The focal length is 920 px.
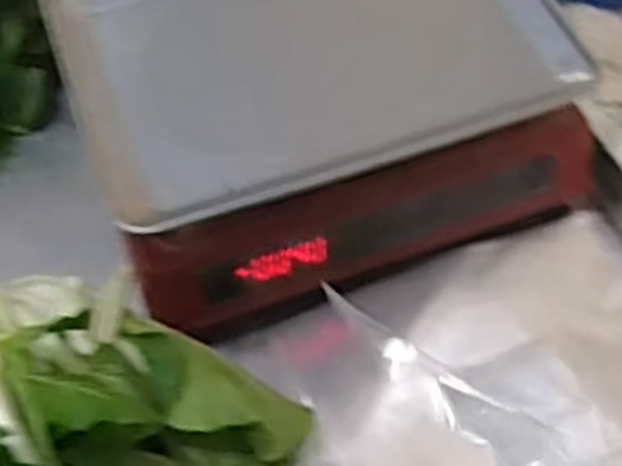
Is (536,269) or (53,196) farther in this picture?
(53,196)

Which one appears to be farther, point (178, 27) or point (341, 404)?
point (178, 27)

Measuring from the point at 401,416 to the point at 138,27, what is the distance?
325mm

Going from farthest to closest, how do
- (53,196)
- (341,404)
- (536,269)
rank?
(53,196)
(536,269)
(341,404)

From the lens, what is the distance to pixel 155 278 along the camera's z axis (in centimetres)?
59.3

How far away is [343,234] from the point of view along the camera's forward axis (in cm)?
61.1

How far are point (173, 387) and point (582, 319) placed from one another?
273 millimetres

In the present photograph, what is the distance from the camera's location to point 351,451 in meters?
0.579

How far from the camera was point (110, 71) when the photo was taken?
628mm

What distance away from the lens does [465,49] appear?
633 millimetres

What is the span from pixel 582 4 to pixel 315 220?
362 mm

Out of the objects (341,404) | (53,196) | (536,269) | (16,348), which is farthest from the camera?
(53,196)

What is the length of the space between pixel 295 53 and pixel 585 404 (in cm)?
31.0

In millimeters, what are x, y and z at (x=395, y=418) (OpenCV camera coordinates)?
(55, 119, 584)

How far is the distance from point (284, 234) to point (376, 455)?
0.154 meters

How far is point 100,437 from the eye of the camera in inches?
19.26

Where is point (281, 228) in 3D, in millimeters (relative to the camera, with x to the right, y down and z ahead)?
(-18, -3, 599)

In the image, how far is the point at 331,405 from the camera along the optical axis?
582 mm

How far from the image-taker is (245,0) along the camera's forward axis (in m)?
0.681

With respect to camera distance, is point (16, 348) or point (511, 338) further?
point (511, 338)

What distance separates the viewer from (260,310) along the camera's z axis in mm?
643

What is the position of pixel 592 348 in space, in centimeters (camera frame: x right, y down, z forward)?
(18.4, 7.5, 58.5)

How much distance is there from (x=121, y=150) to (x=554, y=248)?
0.311 meters
